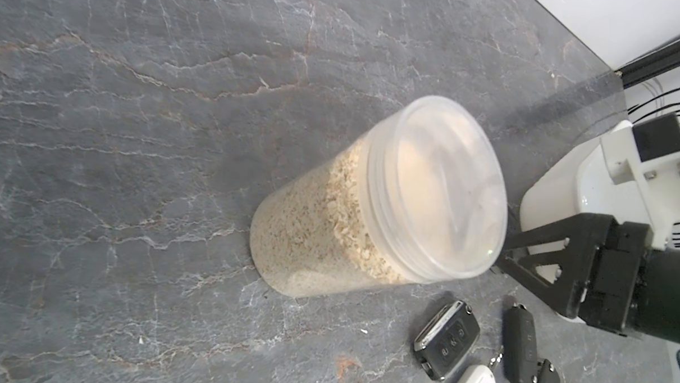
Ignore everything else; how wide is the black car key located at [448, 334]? Something like 0.035 m.
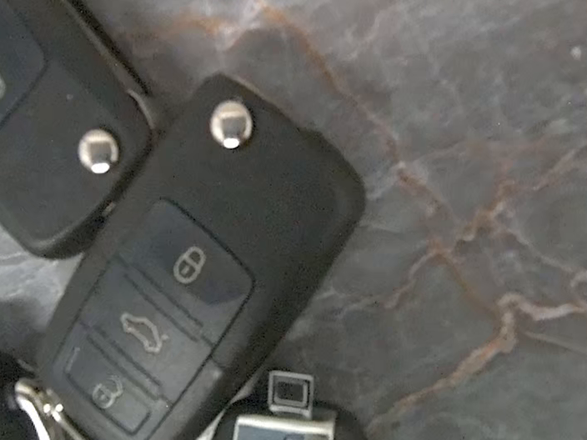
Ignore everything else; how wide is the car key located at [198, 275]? Something like 0.033 m.
